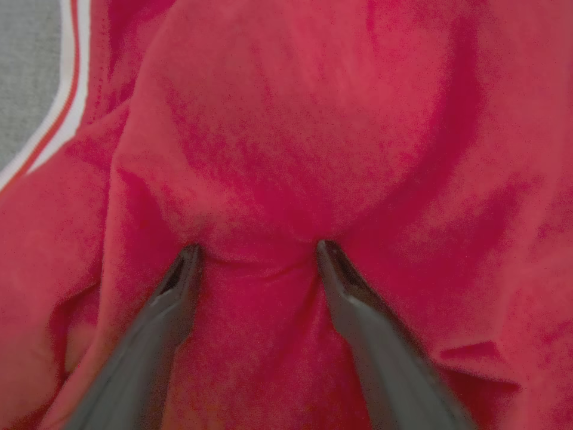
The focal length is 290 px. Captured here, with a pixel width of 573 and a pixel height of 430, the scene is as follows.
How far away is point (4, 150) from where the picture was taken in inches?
4.57

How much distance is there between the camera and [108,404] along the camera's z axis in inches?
2.08

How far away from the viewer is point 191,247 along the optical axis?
0.10 metres

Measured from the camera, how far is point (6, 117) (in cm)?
11.7

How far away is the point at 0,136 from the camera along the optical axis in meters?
0.12

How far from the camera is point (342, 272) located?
9.4 centimetres

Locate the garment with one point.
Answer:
(300,120)

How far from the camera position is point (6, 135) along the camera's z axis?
0.12 meters
